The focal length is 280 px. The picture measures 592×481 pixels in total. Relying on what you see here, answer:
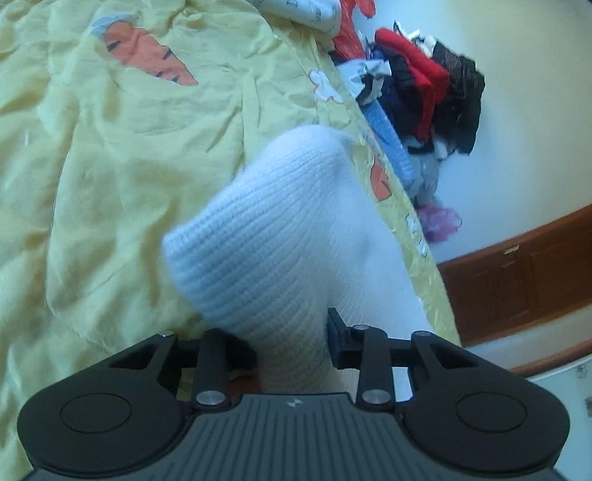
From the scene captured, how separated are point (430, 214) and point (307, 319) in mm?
1895

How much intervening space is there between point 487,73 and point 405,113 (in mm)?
1043

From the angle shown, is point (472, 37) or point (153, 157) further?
point (472, 37)

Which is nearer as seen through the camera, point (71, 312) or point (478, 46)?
point (71, 312)

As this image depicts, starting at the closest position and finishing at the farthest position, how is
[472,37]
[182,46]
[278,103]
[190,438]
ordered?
[190,438] < [182,46] < [278,103] < [472,37]

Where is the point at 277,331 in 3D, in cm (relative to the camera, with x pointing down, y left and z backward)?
(3.4, 0.7, -10.2)

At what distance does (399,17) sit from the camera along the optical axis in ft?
5.172

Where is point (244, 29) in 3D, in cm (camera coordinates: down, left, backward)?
(-22.0, 5.3, -22.7)

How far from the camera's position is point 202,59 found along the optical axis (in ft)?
0.611

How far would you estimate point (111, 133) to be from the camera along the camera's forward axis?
0.359 ft

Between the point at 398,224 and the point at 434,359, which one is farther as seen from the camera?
the point at 398,224

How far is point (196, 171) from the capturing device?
14.5 cm

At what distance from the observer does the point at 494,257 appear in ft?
5.871

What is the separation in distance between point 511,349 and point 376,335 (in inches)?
100.56

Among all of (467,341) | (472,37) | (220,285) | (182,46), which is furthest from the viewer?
(467,341)

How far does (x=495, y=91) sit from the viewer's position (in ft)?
4.755

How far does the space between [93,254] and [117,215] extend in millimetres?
21

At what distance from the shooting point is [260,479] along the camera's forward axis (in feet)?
0.116

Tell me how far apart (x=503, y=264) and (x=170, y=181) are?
7.764ft

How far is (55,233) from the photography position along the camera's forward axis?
8.0 centimetres

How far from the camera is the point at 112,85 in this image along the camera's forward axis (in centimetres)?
11.6

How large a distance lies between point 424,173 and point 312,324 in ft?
5.555

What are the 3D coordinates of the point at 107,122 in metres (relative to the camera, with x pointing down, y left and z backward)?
(-0.060, 0.095, -0.109)
